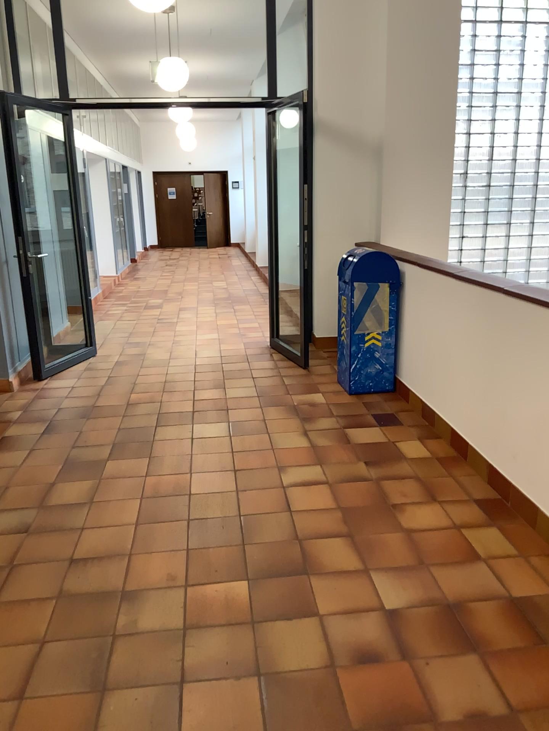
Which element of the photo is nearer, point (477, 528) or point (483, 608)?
point (483, 608)

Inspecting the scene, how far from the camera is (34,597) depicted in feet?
7.75

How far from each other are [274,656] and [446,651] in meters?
0.58

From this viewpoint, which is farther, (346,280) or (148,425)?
(346,280)

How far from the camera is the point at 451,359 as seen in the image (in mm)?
3682

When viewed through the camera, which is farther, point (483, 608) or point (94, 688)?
point (483, 608)

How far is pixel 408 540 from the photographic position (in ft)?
8.83

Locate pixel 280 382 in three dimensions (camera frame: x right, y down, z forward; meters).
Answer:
(0.06, 0.20, 4.91)

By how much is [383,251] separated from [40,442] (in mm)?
2752

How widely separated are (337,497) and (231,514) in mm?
550

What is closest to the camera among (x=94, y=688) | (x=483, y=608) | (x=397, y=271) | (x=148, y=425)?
(x=94, y=688)

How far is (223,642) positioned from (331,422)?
214 cm

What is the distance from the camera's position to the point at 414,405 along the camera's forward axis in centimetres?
432

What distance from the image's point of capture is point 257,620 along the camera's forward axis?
2217 millimetres

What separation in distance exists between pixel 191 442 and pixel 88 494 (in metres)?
0.79

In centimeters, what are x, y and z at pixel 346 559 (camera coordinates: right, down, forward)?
(31, 85, 256)

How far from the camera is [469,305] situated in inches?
134

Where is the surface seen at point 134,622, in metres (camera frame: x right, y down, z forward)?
(-0.51, 0.97, 2.21)

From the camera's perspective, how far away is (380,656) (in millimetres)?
2029

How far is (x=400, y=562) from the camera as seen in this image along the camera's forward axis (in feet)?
8.30

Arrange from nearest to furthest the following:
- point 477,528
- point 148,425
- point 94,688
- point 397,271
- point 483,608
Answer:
point 94,688 → point 483,608 → point 477,528 → point 148,425 → point 397,271

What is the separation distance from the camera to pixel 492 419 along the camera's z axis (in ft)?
10.5

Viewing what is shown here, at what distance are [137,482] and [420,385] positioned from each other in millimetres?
2082
